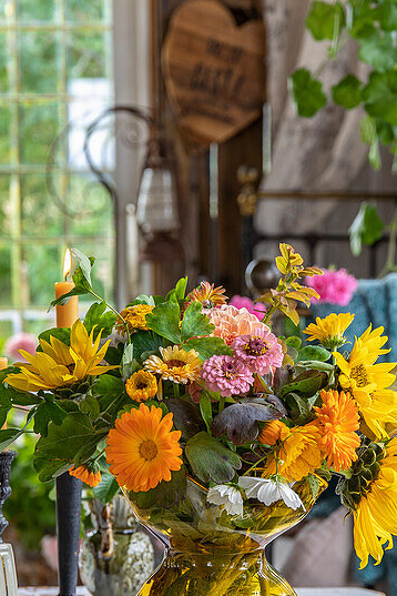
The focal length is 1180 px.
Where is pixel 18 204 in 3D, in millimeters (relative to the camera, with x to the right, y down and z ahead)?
(-542, -279, 3603)

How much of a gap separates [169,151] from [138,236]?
26 centimetres

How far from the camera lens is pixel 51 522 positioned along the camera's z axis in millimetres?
2232

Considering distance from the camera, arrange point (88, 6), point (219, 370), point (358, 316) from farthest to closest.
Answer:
point (88, 6) > point (358, 316) > point (219, 370)

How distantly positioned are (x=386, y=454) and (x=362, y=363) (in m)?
0.07

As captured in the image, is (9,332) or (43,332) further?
(9,332)

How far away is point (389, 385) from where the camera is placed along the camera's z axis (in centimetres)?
89

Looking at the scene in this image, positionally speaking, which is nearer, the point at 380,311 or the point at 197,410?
the point at 197,410

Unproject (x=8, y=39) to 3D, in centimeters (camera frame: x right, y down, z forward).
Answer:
(-57, -77, 359)

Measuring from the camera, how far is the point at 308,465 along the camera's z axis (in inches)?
32.9

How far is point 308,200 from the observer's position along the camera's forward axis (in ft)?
10.4

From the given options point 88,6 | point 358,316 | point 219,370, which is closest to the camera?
point 219,370

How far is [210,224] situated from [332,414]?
2609 millimetres

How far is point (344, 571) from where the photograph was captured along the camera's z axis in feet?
7.00

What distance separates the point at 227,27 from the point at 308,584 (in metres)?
1.74

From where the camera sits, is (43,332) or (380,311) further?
(380,311)

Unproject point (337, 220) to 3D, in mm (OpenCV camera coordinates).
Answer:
(404, -225, 3406)

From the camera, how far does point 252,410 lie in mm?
837

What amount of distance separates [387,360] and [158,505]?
1.17 metres

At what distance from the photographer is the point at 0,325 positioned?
143 inches

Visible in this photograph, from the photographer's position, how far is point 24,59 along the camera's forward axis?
3595 mm

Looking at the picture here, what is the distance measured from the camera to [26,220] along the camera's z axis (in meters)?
3.60

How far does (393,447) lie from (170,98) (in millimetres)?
2584
